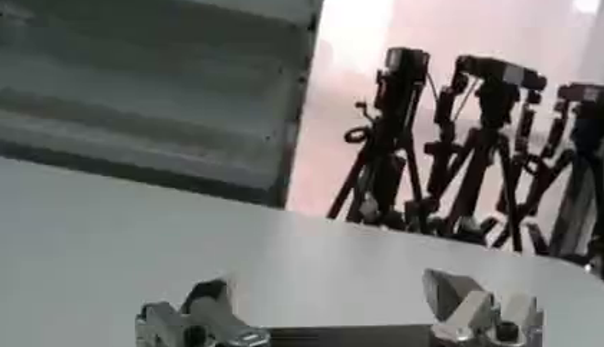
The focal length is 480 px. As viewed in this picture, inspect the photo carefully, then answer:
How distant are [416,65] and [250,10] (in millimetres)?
374

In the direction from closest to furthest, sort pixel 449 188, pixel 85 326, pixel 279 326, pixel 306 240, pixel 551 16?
pixel 85 326 → pixel 279 326 → pixel 306 240 → pixel 449 188 → pixel 551 16

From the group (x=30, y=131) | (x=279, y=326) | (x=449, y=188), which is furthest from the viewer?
(x=449, y=188)

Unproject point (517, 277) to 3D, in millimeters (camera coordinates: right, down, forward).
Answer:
(244, 118, 523)

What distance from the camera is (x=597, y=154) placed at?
120.4cm

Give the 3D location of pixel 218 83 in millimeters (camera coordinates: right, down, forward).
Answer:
(-234, -253, 1368)

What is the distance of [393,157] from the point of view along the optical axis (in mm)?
1081

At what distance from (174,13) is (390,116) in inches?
26.15

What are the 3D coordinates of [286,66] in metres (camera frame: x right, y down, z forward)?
(-0.043, -0.301, 1.358)

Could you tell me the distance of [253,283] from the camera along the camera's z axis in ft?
1.296

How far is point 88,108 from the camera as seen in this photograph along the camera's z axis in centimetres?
134.1

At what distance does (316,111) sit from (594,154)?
78.2 centimetres

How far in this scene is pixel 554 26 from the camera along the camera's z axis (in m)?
1.565

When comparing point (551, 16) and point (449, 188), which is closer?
point (449, 188)

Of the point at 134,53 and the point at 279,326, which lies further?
the point at 134,53

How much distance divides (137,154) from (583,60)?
57.81 inches

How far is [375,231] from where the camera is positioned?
1.948ft

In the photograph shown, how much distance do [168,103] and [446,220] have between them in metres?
0.836

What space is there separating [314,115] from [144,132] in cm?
51.8

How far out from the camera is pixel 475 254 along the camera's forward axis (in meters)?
0.578

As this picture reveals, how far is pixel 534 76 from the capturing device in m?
1.203

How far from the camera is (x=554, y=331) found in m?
0.408
